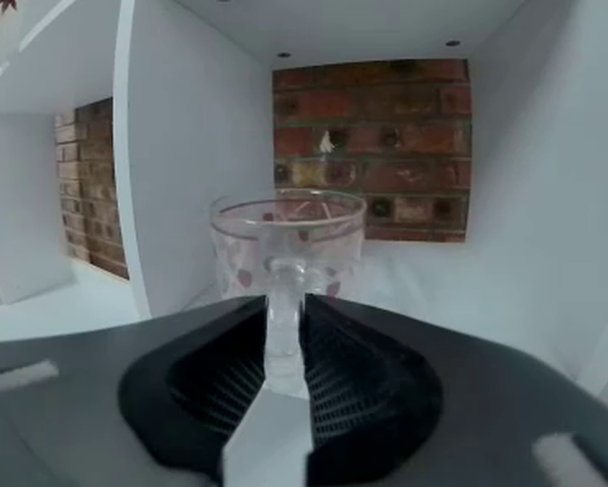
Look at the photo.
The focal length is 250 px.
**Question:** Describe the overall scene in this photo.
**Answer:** A gripper with black, ridged fingers is at the handle of a clear cup decorated with small red shapes. The cup is inside a white cubby-like compartment, and reddish-brown brickwork shows through an opening at the back. Another white compartment with brickwork behind it can be seen to the left.

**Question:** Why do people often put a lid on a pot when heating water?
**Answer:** A lid traps heat and steam, so the water boils faster.

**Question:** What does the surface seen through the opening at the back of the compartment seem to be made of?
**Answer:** Brick and mortar

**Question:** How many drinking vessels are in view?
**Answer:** There is one drinking vessel in view.

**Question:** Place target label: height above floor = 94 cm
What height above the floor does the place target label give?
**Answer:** The label gives a height of 94 cm above the floor.

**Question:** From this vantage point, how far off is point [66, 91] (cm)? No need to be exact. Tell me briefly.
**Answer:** It's about 29cm away.

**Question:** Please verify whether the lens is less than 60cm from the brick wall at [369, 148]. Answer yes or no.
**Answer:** yes

